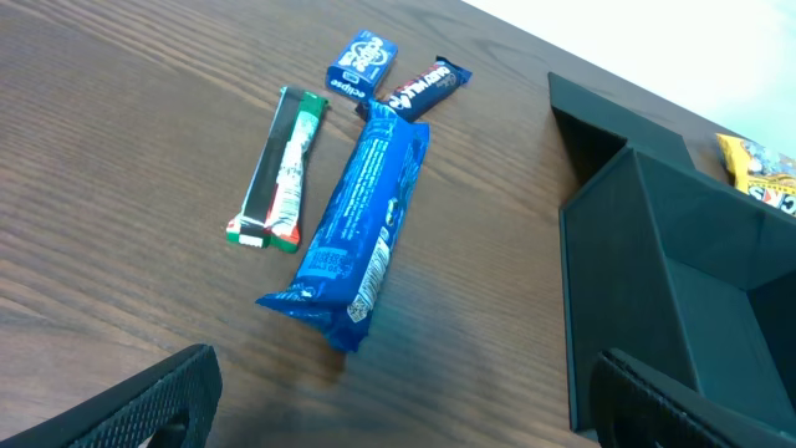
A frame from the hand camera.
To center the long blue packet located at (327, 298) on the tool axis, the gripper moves 0.033 m to the left and 0.039 m down.
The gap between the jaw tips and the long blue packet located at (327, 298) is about 0.095 m.
